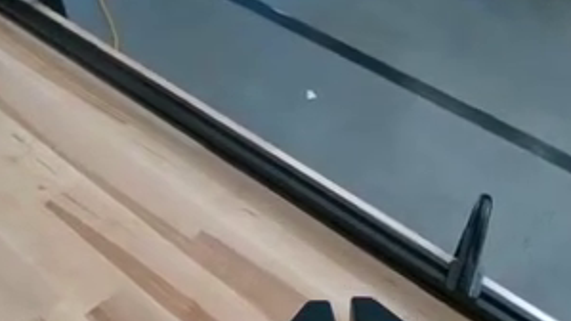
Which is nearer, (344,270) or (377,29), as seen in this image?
(344,270)

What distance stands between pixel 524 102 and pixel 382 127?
1.673ft

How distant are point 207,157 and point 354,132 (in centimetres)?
141.2

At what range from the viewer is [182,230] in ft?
1.617

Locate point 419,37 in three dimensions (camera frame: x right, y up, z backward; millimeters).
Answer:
(495, 451, -2362)

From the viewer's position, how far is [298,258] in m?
0.476

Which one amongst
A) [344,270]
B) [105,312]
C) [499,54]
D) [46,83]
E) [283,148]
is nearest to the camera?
[105,312]

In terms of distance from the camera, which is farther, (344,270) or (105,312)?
(344,270)

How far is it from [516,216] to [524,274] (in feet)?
0.662

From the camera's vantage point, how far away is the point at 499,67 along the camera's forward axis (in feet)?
7.353

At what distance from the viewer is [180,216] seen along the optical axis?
1.651ft

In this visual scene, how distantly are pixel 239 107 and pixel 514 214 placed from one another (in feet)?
2.913

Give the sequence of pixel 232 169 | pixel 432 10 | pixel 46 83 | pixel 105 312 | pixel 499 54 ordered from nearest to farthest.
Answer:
pixel 105 312 < pixel 232 169 < pixel 46 83 < pixel 499 54 < pixel 432 10

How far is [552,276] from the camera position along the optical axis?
5.085ft

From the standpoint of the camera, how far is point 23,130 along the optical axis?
573 millimetres

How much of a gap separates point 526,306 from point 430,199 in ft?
4.333

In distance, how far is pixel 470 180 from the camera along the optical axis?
70.78 inches

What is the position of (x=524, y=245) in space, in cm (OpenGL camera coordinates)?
(62.6, -22.4, -162.3)

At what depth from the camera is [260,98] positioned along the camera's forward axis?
2046 mm

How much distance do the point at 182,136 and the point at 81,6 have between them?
2053 millimetres

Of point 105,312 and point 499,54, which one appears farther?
point 499,54

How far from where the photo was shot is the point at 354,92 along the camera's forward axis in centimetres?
209.3

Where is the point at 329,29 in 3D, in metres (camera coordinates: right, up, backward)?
(0.164, 0.483, -2.383)
